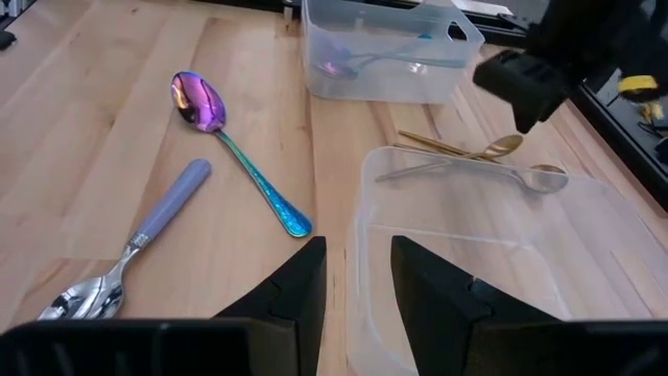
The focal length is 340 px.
If you cut the picture in two and binned the half with the iridescent spoon near (198, 102), which half, right or left, did you bin?
=> left
If the image were cropped to keep only x < width / 2, would the lilac-handled spoon near (91, 301) be cut out?
=> no
If the image were wrongly displayed as its mirror image, which way would one look from the lilac-handled spoon near (91, 301) to find the teal handle near (295, 222), left or right?
=> left
If a sensor reports each object's distance from the lens in meters, which reading would be higher, the lilac-handled spoon near (91, 301) or the iridescent spoon near (198, 102)?
=> the iridescent spoon
Using a depth slice that isolates whichever of the lilac-handled spoon near (91, 301) and the iridescent spoon near (198, 102) is nearer, would the slice contain the iridescent spoon near (198, 102)?
=> no
Taking the top-left corner as the origin, which would have the maximum y pixel coordinate, the teal handle near (295, 222) or the lilac-handled spoon near (91, 301)?
=> the lilac-handled spoon
